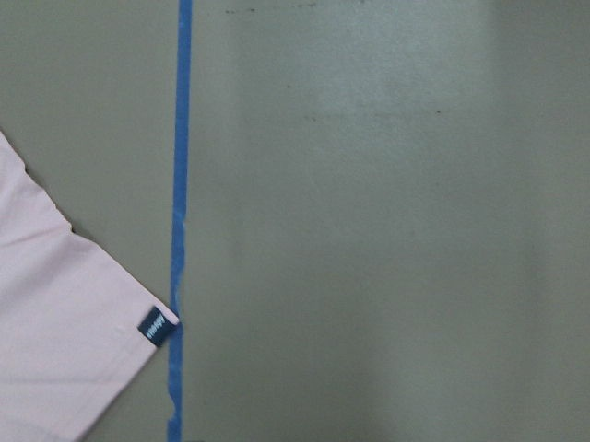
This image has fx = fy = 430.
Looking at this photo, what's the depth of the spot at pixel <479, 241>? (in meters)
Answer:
0.252 meters
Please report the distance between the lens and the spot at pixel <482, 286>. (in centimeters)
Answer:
24.9 centimeters
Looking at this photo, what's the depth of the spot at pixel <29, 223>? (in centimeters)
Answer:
28.7 centimeters
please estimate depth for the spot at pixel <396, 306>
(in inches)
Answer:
10.0 inches
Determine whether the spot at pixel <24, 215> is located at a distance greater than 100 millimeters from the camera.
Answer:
Yes
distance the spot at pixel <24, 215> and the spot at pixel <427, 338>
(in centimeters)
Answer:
27.4 centimeters
